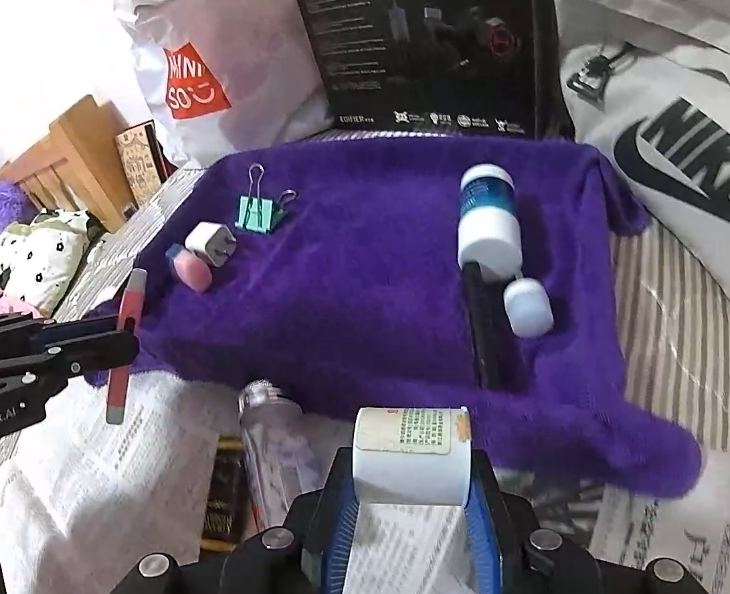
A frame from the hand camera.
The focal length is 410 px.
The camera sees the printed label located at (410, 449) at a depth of 100 mm.
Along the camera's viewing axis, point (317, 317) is 249 mm out.
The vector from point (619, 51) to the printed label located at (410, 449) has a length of 303 mm.
